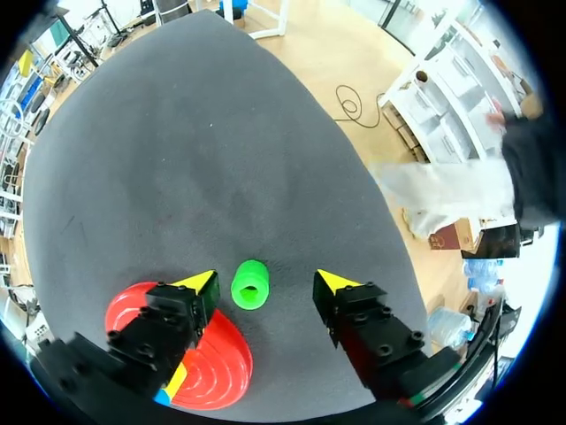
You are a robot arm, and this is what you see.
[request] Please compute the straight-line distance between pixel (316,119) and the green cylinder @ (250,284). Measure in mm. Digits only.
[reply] 168
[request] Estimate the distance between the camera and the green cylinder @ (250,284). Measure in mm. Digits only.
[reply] 112
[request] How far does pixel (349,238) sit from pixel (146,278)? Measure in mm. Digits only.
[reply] 205
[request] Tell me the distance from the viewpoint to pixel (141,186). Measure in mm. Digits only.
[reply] 161
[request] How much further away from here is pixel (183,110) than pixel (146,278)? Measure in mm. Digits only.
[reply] 27
